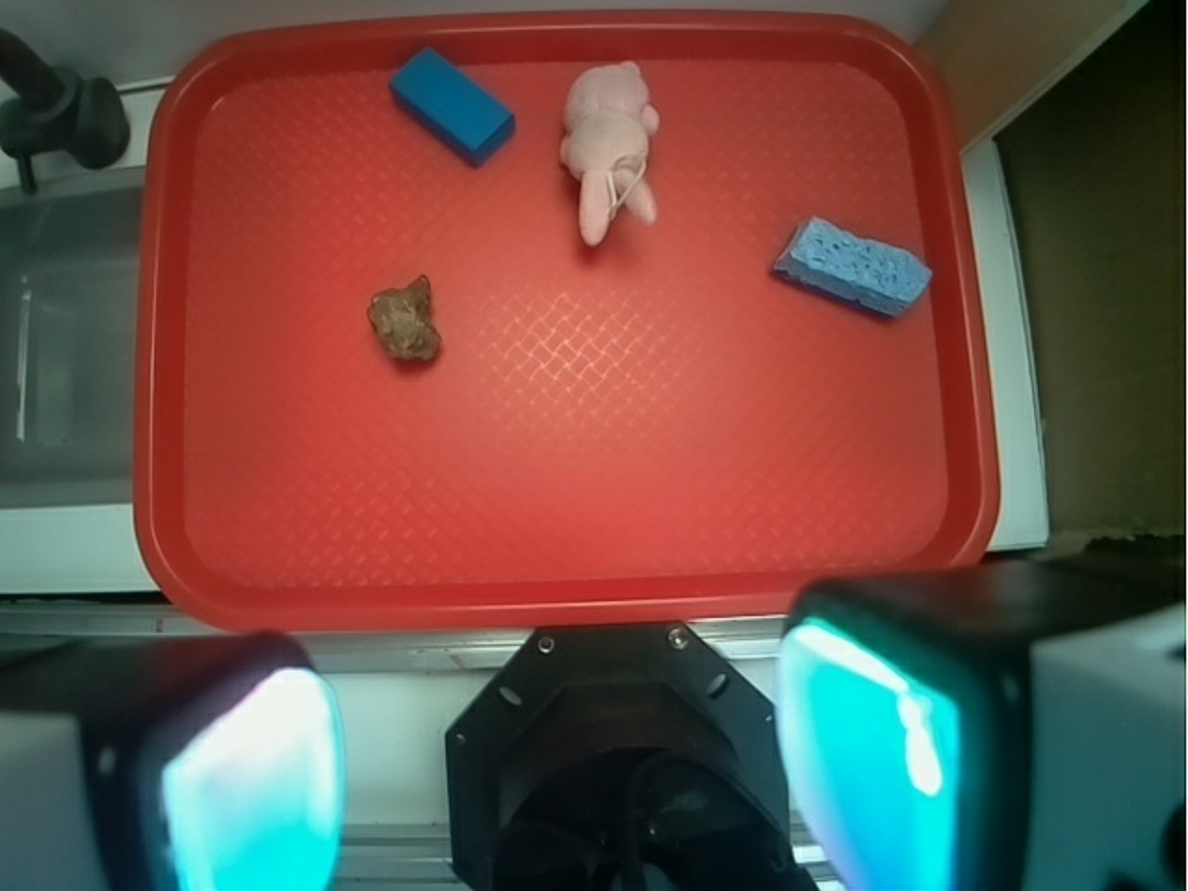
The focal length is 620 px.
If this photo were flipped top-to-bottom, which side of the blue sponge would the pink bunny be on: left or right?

left

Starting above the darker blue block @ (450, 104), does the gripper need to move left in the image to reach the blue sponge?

no

